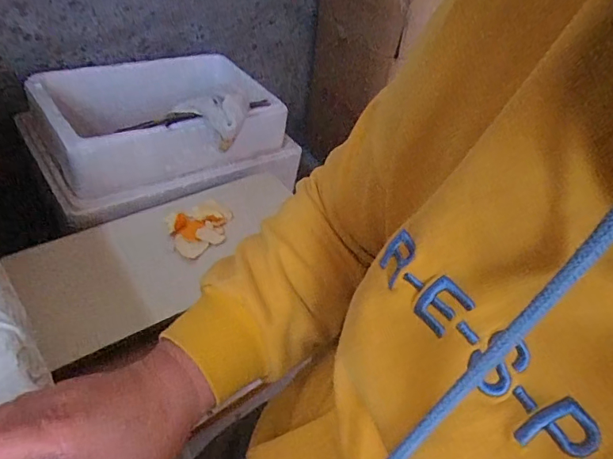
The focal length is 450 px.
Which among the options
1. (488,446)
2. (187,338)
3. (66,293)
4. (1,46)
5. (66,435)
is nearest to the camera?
(488,446)

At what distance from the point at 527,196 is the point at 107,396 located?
253mm

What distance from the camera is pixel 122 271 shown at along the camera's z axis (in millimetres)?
691

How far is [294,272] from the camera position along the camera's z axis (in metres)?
0.34

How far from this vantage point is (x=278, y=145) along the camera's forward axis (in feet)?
3.21

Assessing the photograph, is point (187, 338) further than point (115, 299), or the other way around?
point (115, 299)

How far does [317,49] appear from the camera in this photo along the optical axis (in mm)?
1253

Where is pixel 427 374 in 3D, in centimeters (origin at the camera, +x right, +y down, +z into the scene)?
(5.1, 6.1, 18.9)

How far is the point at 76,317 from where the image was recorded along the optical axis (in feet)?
2.01

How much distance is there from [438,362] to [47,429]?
0.21 m

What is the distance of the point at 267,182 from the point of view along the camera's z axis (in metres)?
0.91

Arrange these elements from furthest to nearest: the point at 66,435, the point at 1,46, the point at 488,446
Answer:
the point at 1,46, the point at 66,435, the point at 488,446

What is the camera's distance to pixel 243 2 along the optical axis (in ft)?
3.43

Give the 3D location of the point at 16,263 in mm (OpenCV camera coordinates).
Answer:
(-417, 49, 644)

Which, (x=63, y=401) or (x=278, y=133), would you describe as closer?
(x=63, y=401)

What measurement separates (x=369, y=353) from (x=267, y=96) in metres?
0.77

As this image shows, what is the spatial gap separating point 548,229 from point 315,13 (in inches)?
47.96

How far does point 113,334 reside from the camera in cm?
60.2

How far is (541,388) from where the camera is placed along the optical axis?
164 mm

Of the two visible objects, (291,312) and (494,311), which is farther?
(291,312)

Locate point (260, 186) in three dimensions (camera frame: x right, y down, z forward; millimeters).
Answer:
(-93, -87, 902)

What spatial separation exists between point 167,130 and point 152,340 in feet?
1.16

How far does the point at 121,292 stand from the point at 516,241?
0.62m
